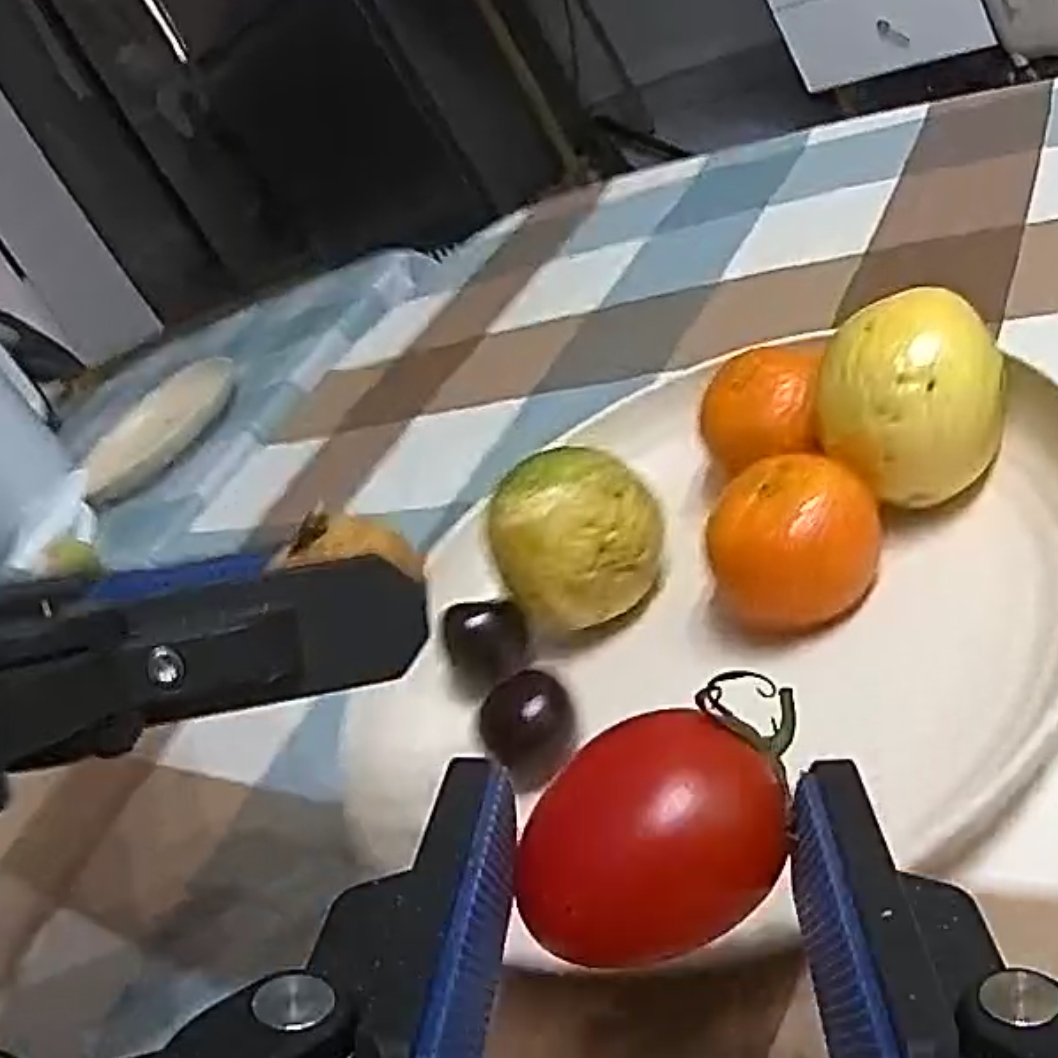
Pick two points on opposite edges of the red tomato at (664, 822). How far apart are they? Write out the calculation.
True span ≈ 2.8 cm
Opposite edges: (617, 722), (719, 938)
Apparent span = √((719 - 617)² + (938 - 722)²) = 239 px
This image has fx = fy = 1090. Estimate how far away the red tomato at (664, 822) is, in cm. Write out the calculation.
Depth = focal length × true span / apparent span = 1090 × 2.8 / 239 = 12.8 cm
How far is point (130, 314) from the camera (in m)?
2.946
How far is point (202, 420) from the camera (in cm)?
91.6
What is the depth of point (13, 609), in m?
0.121
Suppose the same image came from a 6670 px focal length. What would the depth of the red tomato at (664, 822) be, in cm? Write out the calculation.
Depth = focal length × true span / apparent span = 6670 × 2.8 / 239 = 78.1 cm
